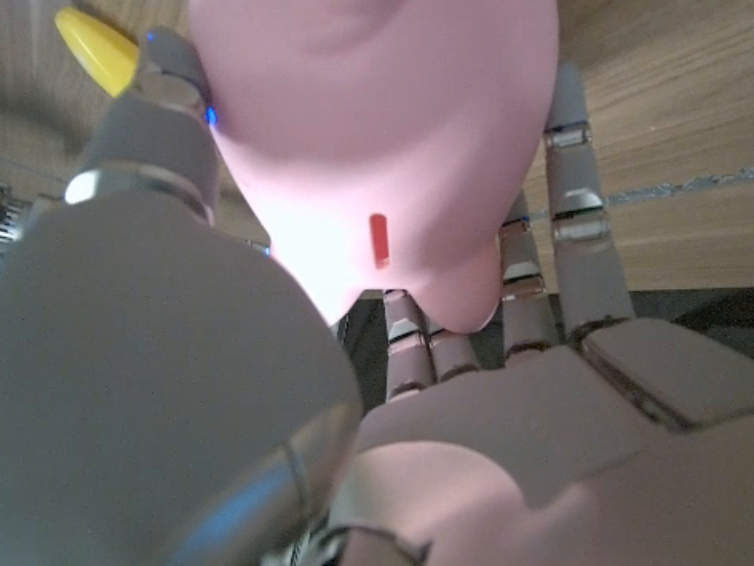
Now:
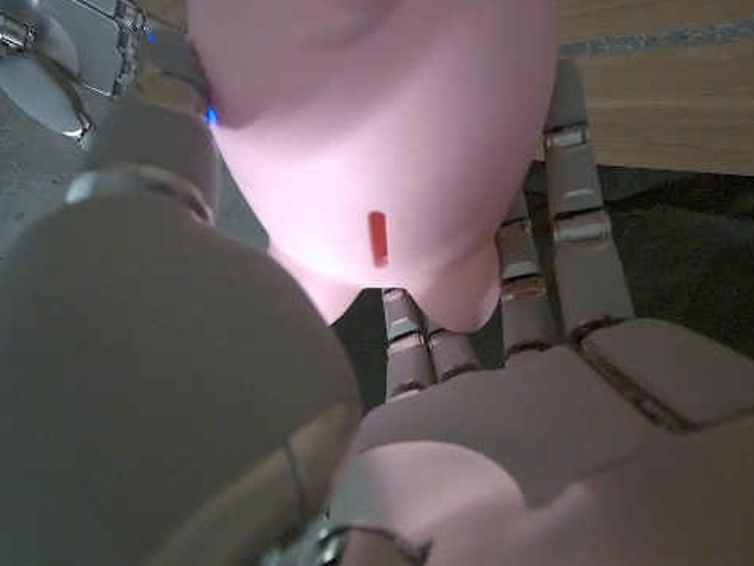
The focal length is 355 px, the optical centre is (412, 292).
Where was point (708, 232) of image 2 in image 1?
out of view
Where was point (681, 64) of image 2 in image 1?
[712, 202]
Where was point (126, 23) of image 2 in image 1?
hidden
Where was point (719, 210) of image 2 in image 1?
out of view
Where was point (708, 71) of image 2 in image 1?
[744, 204]
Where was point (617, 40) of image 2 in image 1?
[638, 191]
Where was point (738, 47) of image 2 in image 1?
out of view
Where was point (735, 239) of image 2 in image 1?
out of view
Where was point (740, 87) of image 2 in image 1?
out of view
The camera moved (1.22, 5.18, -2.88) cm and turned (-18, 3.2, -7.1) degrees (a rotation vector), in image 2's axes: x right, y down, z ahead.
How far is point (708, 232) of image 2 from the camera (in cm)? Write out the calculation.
Match in image 1: out of view, so can't triangulate
Depth ≈ 46.3 cm
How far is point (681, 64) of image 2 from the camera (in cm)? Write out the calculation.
Match in image 1: (712, 202)
Lens distortion: small, but non-square pixels can throw off triangulation
Depth ≈ 30.0 cm
